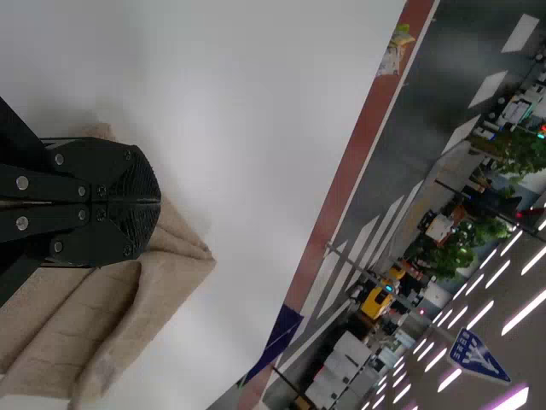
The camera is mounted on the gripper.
Q: Estimate how far from the lens the spot at (287, 199) is. Reply in plain English.
A: Around 0.50 m.
Q: Looking at this photo, would you say the spot at (455, 269) is nearer to the camera than the spot at (300, 306)? (Y/N)
A: N
Q: I want to know how far the spot at (542, 298) is from the camera. Reply in plain English.
A: I'd estimate 5.48 m.
Q: Say which is nearer to the lens: the spot at (87, 27) or the spot at (310, 269). Reply in plain English.
A: The spot at (87, 27) is nearer the lens.
Q: What's the depth to the spot at (357, 136)? Reply in plain English.
A: Close to 2.74 m.
Q: Estimate the true distance between the spot at (287, 199) and the spot at (310, 269). Reply in plain English.
A: Straight line: 3.58 m.
